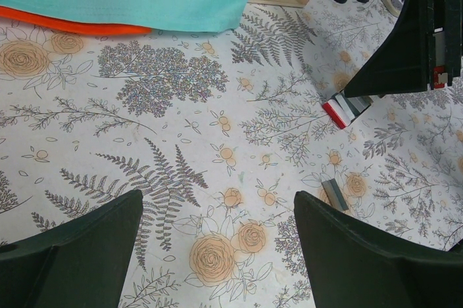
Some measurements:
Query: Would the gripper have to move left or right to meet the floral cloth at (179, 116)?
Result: left
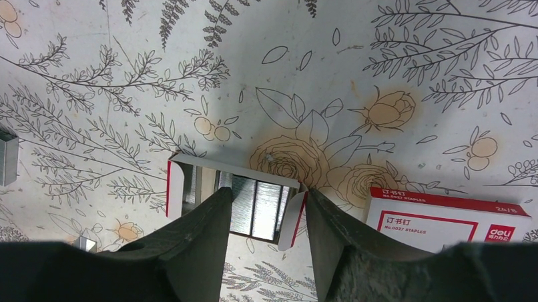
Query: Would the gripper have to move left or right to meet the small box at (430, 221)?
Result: right
